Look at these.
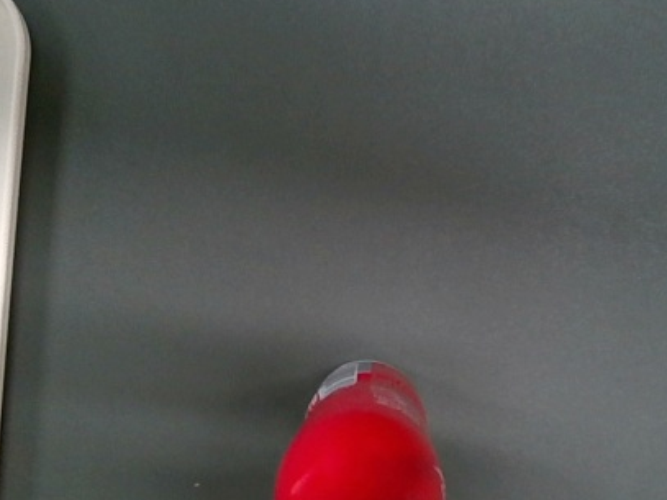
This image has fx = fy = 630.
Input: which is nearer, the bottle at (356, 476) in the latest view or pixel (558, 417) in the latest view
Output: bottle at (356, 476) in the latest view
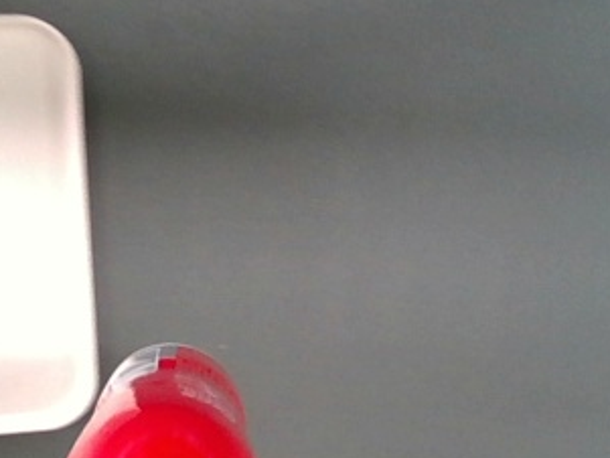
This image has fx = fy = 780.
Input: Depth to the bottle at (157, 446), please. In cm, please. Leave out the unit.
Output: 16.1
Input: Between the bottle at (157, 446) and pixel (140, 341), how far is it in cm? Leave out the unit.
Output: 35.9
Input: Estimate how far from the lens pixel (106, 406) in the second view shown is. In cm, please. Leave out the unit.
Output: 18.5
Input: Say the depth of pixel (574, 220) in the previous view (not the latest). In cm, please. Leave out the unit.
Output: 28.3
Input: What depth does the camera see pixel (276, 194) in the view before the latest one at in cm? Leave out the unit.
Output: 29.0
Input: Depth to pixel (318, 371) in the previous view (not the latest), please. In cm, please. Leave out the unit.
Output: 28.6
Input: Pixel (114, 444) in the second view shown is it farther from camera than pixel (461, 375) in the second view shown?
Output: no
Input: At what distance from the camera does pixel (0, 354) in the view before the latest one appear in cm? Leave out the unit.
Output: 29.0
